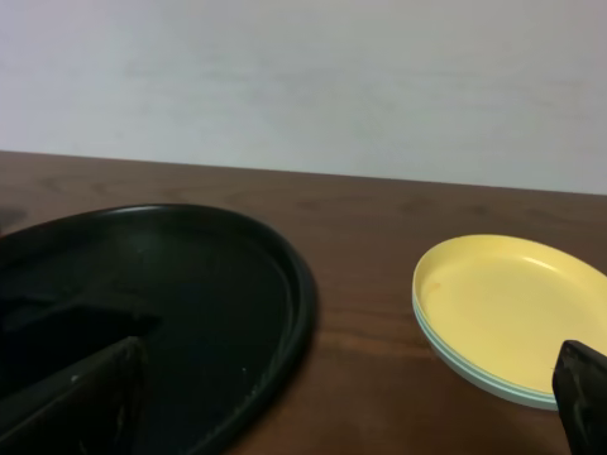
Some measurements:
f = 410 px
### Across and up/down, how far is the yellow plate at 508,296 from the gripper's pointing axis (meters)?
It's 0.144 meters to the right and 0.138 meters down.

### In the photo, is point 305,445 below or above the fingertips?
In the photo, point 305,445 is below the fingertips.

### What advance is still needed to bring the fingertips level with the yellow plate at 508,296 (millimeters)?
I'd say 236 millimeters.

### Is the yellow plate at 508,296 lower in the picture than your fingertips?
No.

